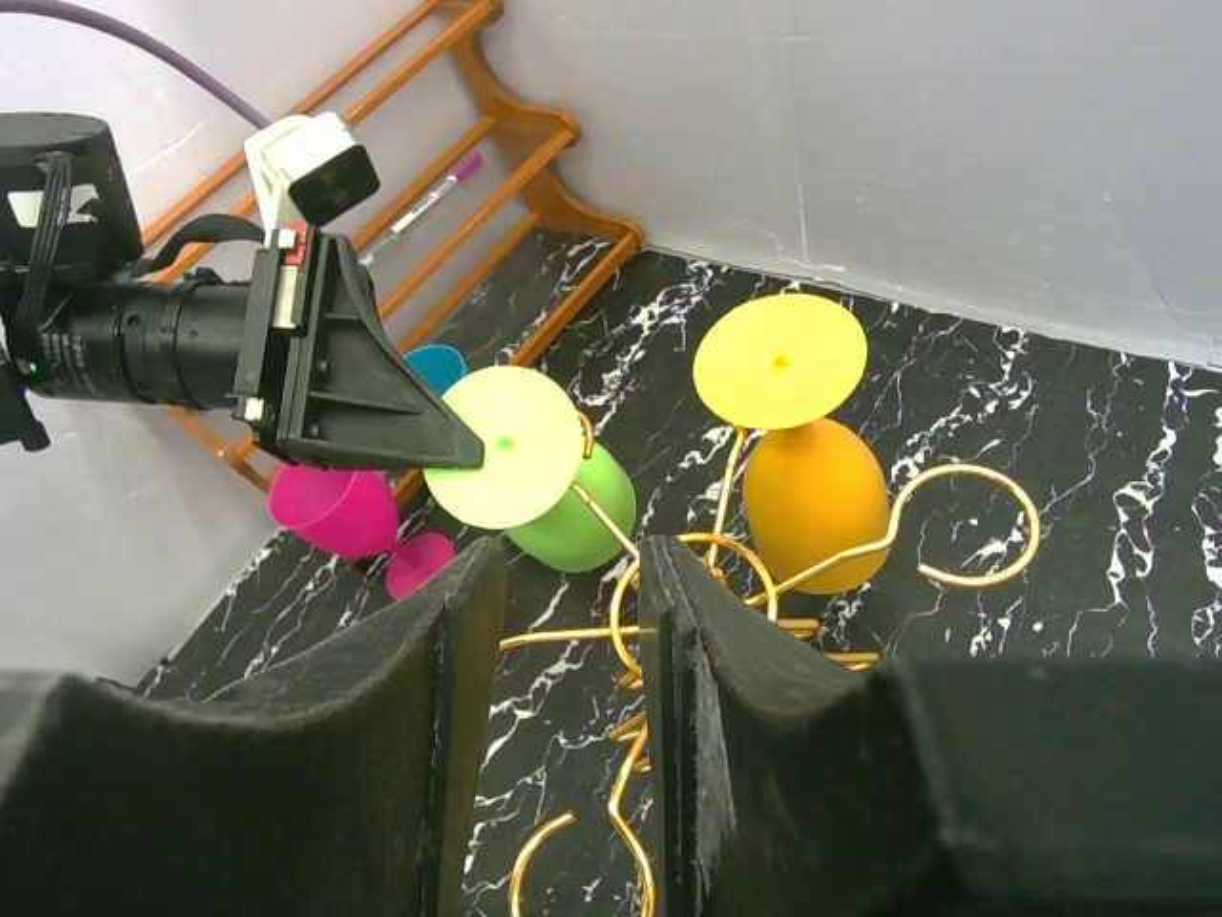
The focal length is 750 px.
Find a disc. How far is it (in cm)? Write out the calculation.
Pixel: (783, 358)
Edges: (695, 362), (863, 362)
Size in the image = 863 - 695 = 168 px
Physical size: about 7.2 cm
Depth = focal length * physical size / size in the image = 750 * 7.2 / 168 = 32.1 cm
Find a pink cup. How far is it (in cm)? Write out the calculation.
Pixel: (340, 511)
Edges: (270, 509), (398, 517)
Size in the image = sqrt((398 - 270)^2 + (517 - 509)^2) = 128 px
Physical size: about 9.9 cm
Depth = focal length * physical size / size in the image = 750 * 9.9 / 128 = 58.0 cm
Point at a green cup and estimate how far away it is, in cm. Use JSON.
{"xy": [566, 539], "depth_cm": 44.4}
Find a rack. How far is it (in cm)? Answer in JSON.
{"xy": [527, 134], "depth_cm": 83.6}
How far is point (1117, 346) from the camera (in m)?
0.613
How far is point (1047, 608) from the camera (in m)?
0.523
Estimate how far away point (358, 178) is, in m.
0.357
